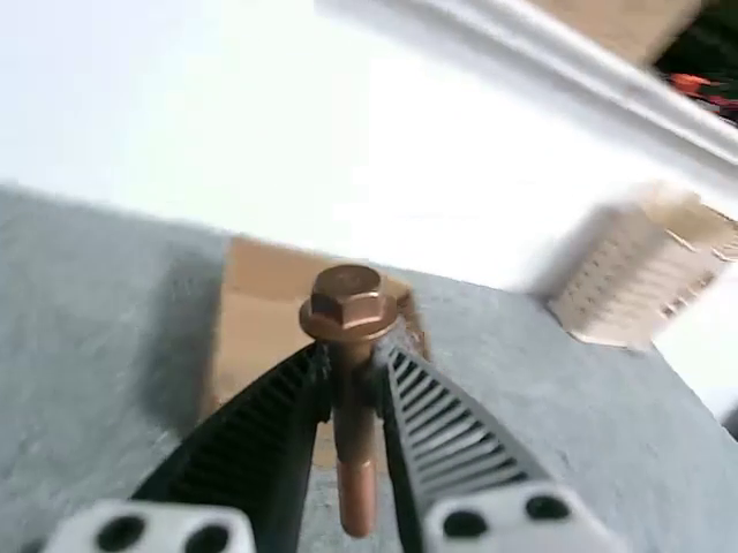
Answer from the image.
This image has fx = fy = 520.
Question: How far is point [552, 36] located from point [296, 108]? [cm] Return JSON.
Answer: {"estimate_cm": 21.6}

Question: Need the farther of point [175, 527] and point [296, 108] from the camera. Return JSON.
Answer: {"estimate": "point [296, 108]"}

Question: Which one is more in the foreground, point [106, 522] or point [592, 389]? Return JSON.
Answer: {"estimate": "point [106, 522]"}

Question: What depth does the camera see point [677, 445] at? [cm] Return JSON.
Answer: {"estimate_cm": 53.9}

